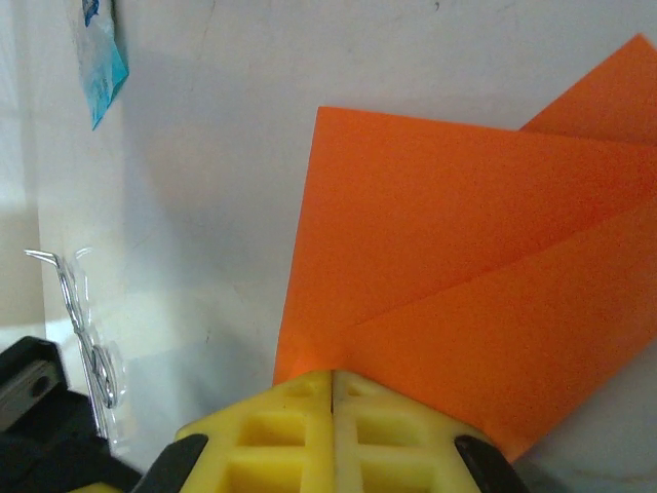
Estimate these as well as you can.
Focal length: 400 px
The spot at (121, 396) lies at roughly 27.6 cm from the camera.
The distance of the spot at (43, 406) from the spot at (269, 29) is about 13.8 cm.
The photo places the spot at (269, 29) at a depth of 11.3 cm.
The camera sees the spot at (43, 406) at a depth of 13.0 cm.
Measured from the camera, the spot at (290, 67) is 10.7 cm away.
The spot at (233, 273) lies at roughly 13.9 cm from the camera.
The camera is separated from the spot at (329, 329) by 9.8 cm.
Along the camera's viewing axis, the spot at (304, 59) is 10.2 cm out.
